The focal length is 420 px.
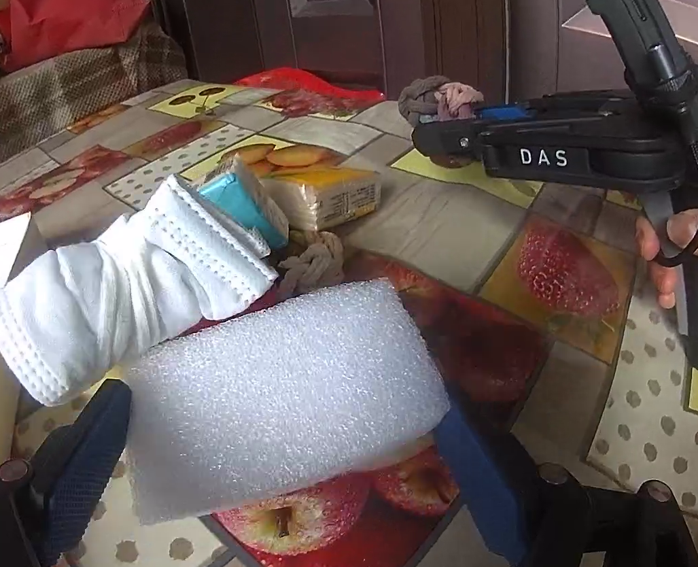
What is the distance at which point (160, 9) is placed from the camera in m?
0.699

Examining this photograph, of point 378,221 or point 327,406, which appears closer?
point 327,406

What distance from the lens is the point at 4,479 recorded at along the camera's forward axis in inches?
2.11

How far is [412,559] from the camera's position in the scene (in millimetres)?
120

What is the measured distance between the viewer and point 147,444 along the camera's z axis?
95 millimetres

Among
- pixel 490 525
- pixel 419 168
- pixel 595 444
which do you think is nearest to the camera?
pixel 490 525

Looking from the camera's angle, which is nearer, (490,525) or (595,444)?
(490,525)

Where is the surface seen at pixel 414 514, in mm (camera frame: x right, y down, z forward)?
(26, 82, 133)

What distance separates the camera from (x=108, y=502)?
0.129 metres

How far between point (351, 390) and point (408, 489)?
63 mm

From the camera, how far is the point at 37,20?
46.4cm

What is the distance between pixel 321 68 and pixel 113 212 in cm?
64.1

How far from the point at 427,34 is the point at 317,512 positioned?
1.842 ft

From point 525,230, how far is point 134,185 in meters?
0.330

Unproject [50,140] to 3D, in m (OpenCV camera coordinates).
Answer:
(-0.445, -0.223, 0.491)

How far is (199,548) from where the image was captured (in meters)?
0.121

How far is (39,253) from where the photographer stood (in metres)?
0.239

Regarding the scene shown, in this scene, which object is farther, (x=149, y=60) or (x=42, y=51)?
(x=149, y=60)

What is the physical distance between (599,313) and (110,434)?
0.229 m

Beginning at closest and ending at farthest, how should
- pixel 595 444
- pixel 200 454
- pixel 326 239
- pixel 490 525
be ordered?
1. pixel 490 525
2. pixel 200 454
3. pixel 595 444
4. pixel 326 239

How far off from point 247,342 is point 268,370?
0.033ft

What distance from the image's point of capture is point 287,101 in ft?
1.562

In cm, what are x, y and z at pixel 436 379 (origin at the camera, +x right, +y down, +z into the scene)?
(2.4, 2.6, 11.0)
